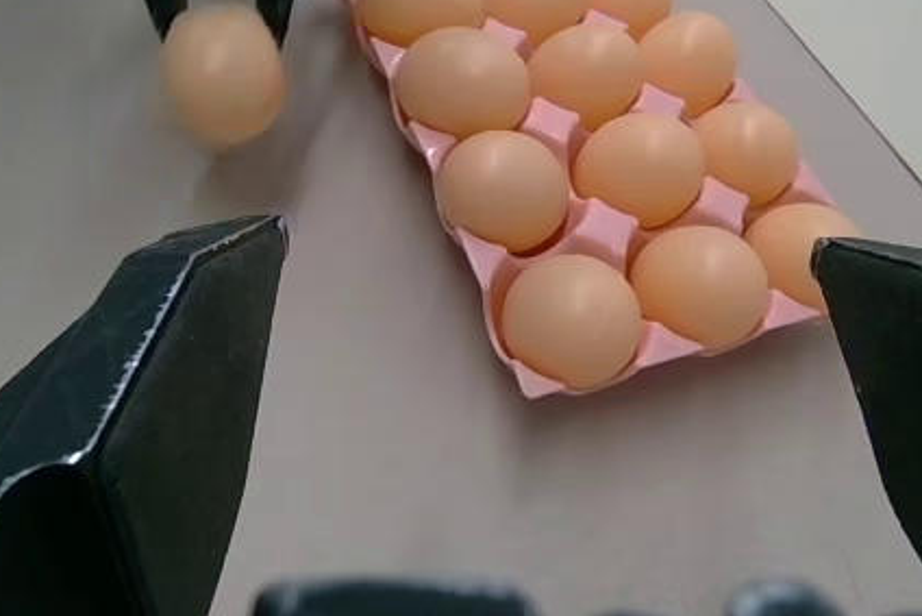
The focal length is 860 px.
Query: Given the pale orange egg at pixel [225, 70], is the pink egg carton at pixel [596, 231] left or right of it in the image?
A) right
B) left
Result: A) right
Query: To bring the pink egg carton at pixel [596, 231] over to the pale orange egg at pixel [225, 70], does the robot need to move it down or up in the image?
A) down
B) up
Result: B) up
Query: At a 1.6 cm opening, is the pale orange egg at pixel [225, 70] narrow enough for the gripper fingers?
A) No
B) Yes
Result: A) No
